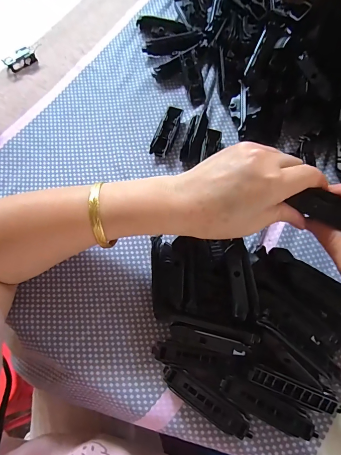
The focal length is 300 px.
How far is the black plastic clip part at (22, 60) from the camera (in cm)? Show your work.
Edges: (5, 65), (34, 50)
Physical size ≈ 4.3 cm
Size in pixels = √((34 − 5)² + (65 − 50)²) = 33 px
Depth = focal length × physical size ÷ size in pixels = 300 × 4.3 ÷ 33 = 39.1 cm
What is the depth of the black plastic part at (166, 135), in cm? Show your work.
Edges: (177, 107), (156, 157)
Physical size ≈ 6.2 cm
Size in pixels = √((177 − 156)² + (157 − 107)²) = 54 px
Depth = focal length × physical size ÷ size in pixels = 300 × 6.2 ÷ 54 = 34.4 cm
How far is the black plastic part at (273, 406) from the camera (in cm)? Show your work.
Edges: (221, 383), (316, 435)
Physical size ≈ 9.0 cm
Size in pixels = √((316 − 221)² + (435 − 383)²) = 108 px
Depth = focal length × physical size ÷ size in pixels = 300 × 9.0 ÷ 108 = 25.0 cm
